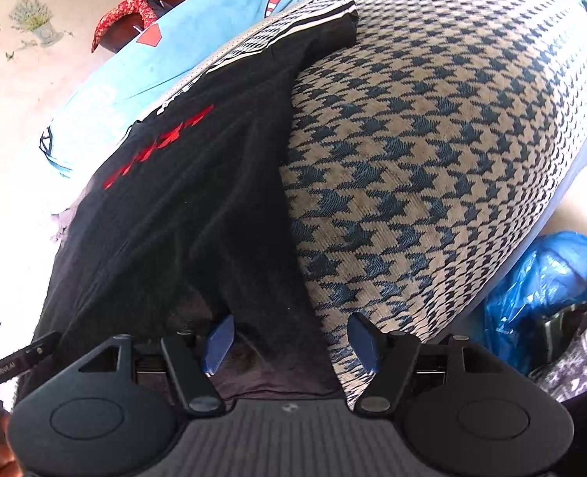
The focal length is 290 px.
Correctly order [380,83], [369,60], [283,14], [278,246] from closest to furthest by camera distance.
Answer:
[278,246]
[380,83]
[369,60]
[283,14]

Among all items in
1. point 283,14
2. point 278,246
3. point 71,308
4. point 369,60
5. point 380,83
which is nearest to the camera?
point 278,246

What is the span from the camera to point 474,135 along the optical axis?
146 millimetres

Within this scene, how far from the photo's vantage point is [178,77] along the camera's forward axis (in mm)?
500

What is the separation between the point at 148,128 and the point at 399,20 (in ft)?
1.244

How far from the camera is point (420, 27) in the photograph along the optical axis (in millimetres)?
197

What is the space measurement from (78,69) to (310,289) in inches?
67.98

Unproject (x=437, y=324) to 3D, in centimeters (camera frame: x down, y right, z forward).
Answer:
(7.7, 13.2, 23.5)

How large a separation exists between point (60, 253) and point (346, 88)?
0.447 m

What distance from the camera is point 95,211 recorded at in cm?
33.8

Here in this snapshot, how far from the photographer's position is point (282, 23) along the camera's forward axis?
42.4 centimetres

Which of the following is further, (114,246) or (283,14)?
(283,14)

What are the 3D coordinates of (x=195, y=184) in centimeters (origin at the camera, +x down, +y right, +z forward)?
(-4.0, -7.1, 20.1)

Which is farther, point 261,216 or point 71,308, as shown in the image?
point 71,308

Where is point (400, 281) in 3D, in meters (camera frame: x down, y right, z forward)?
(0.025, 0.063, 0.163)

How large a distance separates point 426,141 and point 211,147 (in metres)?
0.163

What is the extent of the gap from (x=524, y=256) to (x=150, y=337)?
1.418 feet

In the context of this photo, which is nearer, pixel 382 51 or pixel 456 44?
pixel 456 44

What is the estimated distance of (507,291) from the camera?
31.3 centimetres

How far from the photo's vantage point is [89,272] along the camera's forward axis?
23.8 centimetres

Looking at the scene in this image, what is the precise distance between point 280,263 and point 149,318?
86 mm

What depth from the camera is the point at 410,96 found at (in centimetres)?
16.0

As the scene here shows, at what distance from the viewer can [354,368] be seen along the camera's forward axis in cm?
17.2
